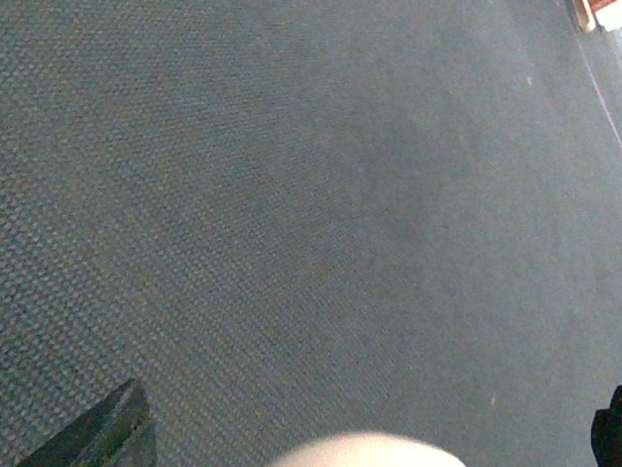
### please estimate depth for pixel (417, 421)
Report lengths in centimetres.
The depth of pixel (417, 421) is 20.0 centimetres.

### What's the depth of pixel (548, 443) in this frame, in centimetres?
Pixel (548, 443) is at a depth of 28.1 centimetres.

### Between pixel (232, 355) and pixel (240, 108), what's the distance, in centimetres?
The real-world distance between pixel (232, 355) and pixel (240, 108) is approximately 8.6 centimetres.

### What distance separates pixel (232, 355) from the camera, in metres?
Seen from the camera, pixel (232, 355) lies at a depth of 0.147 metres.

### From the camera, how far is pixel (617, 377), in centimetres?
Relative to the camera, pixel (617, 377) sits at a depth of 43.4 centimetres.

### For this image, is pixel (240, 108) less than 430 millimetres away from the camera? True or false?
True

